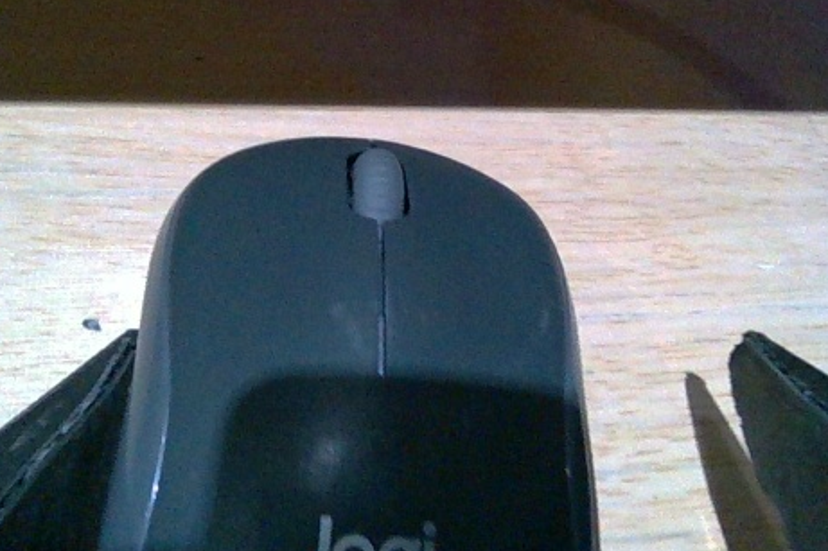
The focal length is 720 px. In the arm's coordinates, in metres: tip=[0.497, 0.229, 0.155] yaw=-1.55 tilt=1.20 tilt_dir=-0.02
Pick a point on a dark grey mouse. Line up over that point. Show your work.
Dark grey mouse: at (358, 374)
Spot straight below the gripper: (434, 360)
Offset right in the image ~ -0.012 m
Offset up in the image ~ -0.011 m
Image right, in the arm's axes = (cos(yaw), sin(yaw)) = (cos(-1.55), sin(-1.55)) = (0.021, -1.000)
Image up, in the arm's axes = (-sin(yaw), cos(yaw)) = (1.000, 0.021)
Move = offset right * image right + offset up * image up = -0.012 * (0.021, -1.000) + (-0.011) * (1.000, 0.021) = (-0.011, 0.012) m
New position = tip + move = (0.497, 0.229) + (-0.011, 0.012) = (0.486, 0.241) m
Length of the move = sqrt((-0.011)**2 + 0.012**2) = 0.016 m
Lined up before the move (within 0.02 m)? 0.016 < 0.02, so yes
